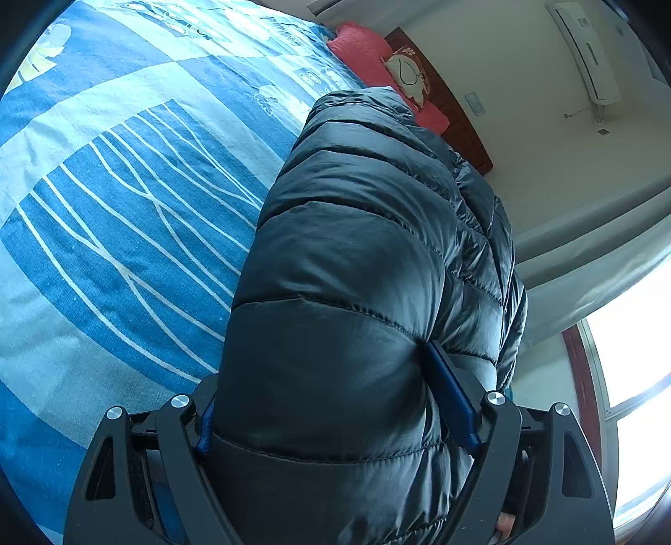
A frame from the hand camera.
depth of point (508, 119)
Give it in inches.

About 48 inches

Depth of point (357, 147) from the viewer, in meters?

About 0.12 meters

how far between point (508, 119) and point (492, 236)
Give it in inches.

About 73 inches

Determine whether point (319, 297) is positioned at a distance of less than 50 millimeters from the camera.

No

